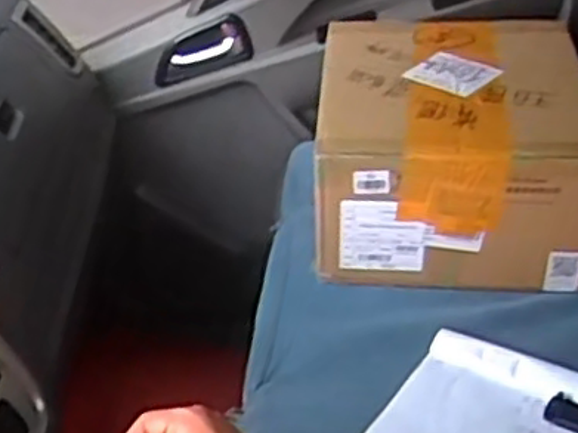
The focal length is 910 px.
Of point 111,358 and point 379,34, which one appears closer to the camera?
point 379,34

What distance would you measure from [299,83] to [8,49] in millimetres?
460

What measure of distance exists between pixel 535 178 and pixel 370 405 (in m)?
0.310

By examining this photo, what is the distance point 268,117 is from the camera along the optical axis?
1.432 m

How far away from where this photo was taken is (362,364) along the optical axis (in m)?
1.011

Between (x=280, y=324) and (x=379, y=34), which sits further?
(x=379, y=34)

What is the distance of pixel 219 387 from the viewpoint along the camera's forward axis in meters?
1.780

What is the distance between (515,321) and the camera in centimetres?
103.7

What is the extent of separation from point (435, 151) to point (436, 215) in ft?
0.245

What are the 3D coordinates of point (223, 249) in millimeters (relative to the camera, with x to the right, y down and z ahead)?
(-116, 58, 1606)

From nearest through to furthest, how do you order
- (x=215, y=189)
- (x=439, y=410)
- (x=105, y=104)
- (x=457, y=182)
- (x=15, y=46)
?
(x=439, y=410) < (x=457, y=182) < (x=15, y=46) < (x=105, y=104) < (x=215, y=189)

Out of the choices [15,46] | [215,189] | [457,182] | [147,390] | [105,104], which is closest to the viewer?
[457,182]

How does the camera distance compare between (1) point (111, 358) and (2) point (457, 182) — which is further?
(1) point (111, 358)

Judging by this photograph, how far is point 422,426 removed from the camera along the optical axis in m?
0.902

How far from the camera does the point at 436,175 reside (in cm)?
101.3

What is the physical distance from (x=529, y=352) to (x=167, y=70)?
73.0cm

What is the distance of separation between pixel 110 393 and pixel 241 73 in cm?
67.6

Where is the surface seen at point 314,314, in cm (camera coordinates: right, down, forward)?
(2.9, 11.5, 106.6)

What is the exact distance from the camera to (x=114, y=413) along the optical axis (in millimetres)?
1692

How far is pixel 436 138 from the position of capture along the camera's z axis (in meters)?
1.041

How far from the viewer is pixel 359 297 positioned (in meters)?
1.099

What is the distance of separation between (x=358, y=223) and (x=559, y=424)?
31.2 cm

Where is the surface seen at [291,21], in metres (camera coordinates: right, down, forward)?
(0.004, -0.297, 1.386)
